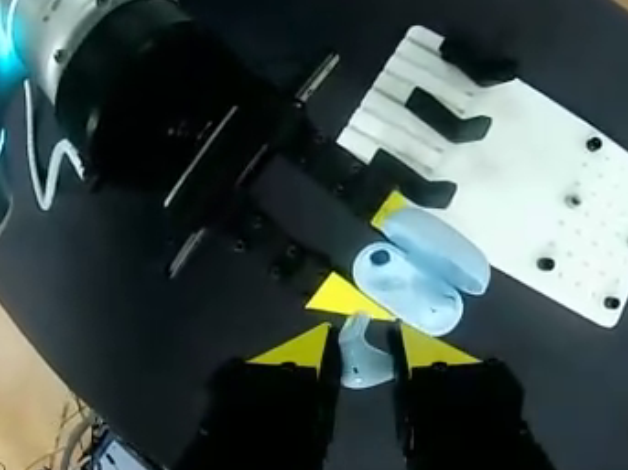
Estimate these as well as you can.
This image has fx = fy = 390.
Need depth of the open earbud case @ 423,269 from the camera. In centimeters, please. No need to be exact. 15 centimeters
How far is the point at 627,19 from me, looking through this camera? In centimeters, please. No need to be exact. 28 centimeters
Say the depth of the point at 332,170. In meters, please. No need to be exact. 0.17 meters
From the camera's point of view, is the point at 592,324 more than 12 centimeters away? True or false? True
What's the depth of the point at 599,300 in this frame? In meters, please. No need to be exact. 0.27 meters
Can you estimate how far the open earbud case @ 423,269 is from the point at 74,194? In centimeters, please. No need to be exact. 36 centimeters
